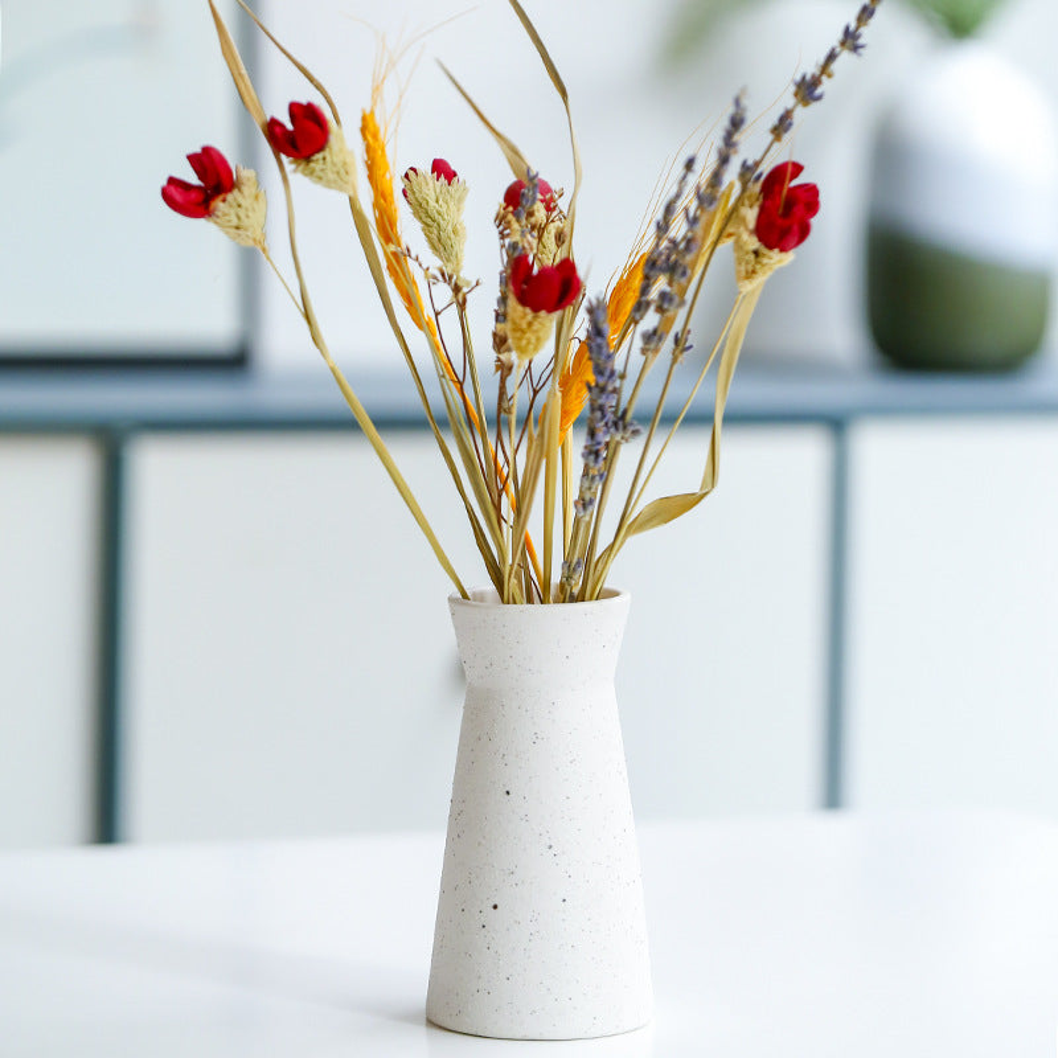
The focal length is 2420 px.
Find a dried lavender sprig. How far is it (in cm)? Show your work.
Location: (598, 406)
Opposite edges: (585, 517), (603, 298)
Span in pixels = sqrt((603 - 585)**2 + (517 - 298)**2) = 220 px
True span ~ 7.4 cm
Depth = focal length * true span / span in pixels = 2420 * 7.4 / 220 = 81.4 cm
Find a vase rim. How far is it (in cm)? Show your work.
Location: (495, 603)
Opposite edges: (448, 601), (628, 597)
Span in pixels = sqrt((628 - 448)**2 + (601 - 597)**2) = 180 px
True span ~ 6.7 cm
Depth = focal length * true span / span in pixels = 2420 * 6.7 / 180 = 90.1 cm
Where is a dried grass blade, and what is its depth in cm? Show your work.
Location: (725, 381)
Opposite edges: (704, 489), (762, 283)
Span in pixels = sqrt((762 - 704)**2 + (489 - 283)**2) = 214 px
True span ~ 7.6 cm
Depth = focal length * true span / span in pixels = 2420 * 7.6 / 214 = 85.9 cm
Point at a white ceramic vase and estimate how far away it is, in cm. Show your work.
Location: (541, 832)
Opposite edges: (541, 606), (541, 1038)
Span in pixels = 1038 - 606 = 432 px
True span ~ 15.5 cm
Depth = focal length * true span / span in pixels = 2420 * 15.5 / 432 = 86.8 cm
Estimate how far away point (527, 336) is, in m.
0.798
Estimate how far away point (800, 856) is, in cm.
109.3
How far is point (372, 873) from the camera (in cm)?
106.3
